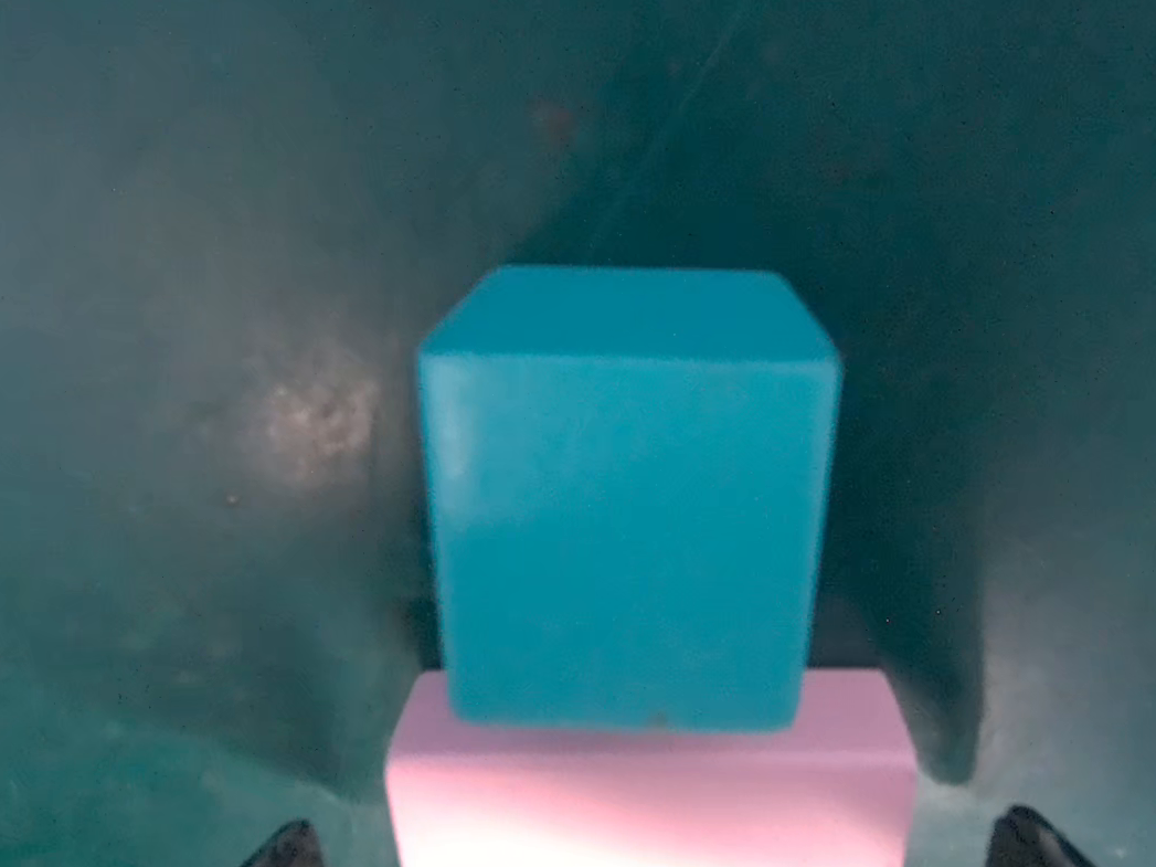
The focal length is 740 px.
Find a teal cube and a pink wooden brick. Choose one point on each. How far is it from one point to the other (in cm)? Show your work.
Teal cube: at (625, 394), depth ≈ 5.2 cm
Pink wooden brick: at (566, 836), depth ≈ 8.7 cm
Gap in the image plane ≈ 4.7 cm
Depth gap = 8.7 − 5.2 = 3.5 cm
Straight-line distance = √(gap in the image plane² + depth gap²) = √(4.7² + 3.5²) = 5.9 cm
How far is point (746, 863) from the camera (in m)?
0.09
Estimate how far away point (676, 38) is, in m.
0.07
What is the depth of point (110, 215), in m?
0.07
